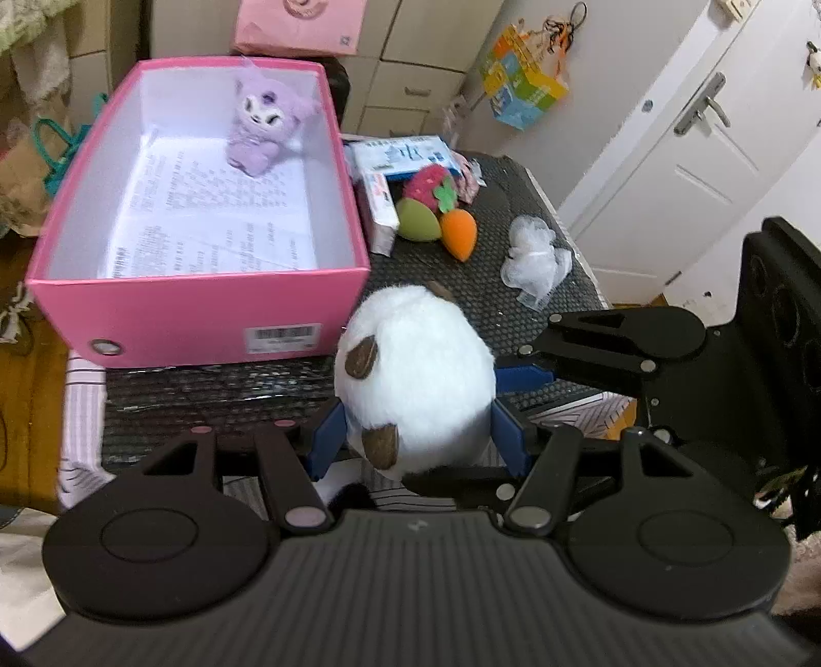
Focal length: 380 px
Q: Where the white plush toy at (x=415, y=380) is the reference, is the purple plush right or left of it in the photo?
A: left
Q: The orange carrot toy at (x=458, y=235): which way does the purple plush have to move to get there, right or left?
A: right
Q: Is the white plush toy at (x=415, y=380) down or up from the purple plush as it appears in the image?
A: down
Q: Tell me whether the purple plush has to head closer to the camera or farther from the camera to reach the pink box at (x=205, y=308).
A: closer
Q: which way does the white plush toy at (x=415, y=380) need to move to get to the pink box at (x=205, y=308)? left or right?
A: left
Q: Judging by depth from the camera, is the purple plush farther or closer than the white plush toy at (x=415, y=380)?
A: farther
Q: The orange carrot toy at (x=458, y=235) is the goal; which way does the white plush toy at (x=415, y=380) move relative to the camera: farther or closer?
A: farther
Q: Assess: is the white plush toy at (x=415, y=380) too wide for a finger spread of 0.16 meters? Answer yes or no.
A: No
